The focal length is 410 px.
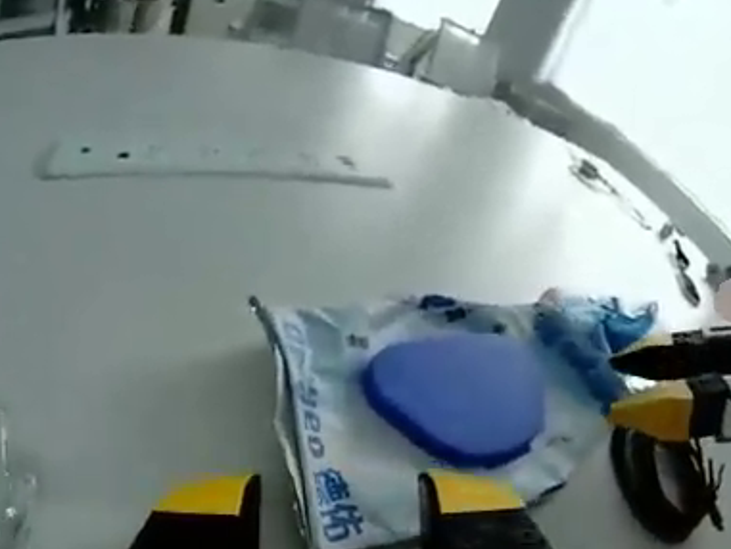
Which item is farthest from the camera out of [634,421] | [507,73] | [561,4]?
[507,73]

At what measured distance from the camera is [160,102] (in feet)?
1.150

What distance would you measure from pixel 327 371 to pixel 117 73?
1.539 feet

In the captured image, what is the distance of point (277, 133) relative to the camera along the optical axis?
1.220 ft

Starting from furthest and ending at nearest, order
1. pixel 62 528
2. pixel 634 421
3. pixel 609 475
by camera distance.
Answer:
pixel 609 475
pixel 634 421
pixel 62 528

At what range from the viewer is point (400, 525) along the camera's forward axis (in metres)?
0.126

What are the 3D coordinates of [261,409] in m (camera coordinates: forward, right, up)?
(0.155, -0.042, -0.055)

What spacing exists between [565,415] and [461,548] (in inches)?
6.27

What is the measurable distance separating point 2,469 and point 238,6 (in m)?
2.874

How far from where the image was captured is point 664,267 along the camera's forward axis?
2.063ft

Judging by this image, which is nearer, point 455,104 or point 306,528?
point 306,528

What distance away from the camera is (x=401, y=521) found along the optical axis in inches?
5.03

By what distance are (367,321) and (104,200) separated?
178mm

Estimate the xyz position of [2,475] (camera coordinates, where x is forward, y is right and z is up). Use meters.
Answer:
(0.086, -0.126, -0.069)

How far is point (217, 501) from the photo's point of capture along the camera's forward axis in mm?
81

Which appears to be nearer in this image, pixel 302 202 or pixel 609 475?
pixel 609 475

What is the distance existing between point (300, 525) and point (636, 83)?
8.567 ft

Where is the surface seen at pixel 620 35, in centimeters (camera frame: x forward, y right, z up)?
(178.4, 156.6, 145.5)

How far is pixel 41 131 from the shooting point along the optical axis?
25.0 cm

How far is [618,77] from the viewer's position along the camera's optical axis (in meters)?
1.874

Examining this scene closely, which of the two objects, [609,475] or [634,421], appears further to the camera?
[609,475]

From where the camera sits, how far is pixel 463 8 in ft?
9.328

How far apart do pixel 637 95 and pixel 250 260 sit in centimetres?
250.6
